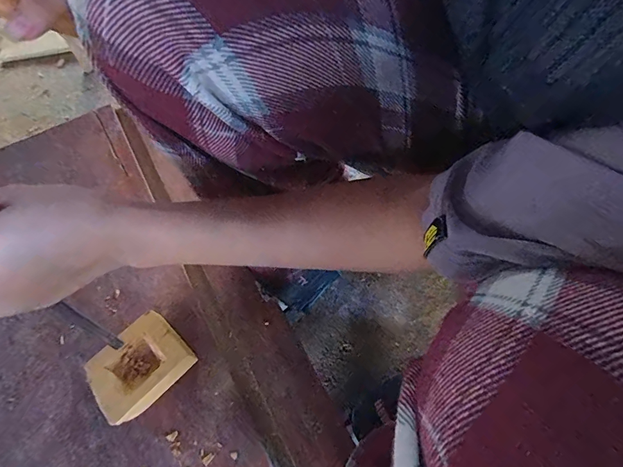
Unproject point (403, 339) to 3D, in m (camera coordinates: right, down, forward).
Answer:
(0.134, 0.154, 0.561)

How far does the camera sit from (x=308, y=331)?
1.860 feet

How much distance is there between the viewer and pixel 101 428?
36.1 centimetres

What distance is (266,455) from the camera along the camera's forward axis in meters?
0.347

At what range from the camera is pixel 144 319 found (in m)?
0.374

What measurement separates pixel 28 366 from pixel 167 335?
157 mm

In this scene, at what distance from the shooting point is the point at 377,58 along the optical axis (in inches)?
9.13

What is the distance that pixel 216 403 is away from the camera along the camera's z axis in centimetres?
36.5

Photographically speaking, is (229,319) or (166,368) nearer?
(166,368)

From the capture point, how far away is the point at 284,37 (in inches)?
7.64

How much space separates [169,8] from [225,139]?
8.1cm

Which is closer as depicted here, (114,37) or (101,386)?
(114,37)

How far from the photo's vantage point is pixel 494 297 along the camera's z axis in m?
0.171

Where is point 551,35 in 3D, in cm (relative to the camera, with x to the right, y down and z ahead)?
(11.0, -9.0, 17.6)

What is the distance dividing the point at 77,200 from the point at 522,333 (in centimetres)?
25.5

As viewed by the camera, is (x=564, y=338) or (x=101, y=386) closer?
(x=564, y=338)

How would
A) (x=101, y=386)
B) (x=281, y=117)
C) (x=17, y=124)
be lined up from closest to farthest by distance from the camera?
(x=281, y=117) → (x=101, y=386) → (x=17, y=124)

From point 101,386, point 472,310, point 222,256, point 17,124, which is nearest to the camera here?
point 472,310

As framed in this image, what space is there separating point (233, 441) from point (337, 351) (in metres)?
0.232

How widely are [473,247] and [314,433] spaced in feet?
0.820

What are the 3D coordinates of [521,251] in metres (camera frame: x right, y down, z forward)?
(0.100, 0.008, 0.183)

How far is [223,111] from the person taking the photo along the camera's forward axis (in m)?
0.214

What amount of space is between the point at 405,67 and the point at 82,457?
423mm
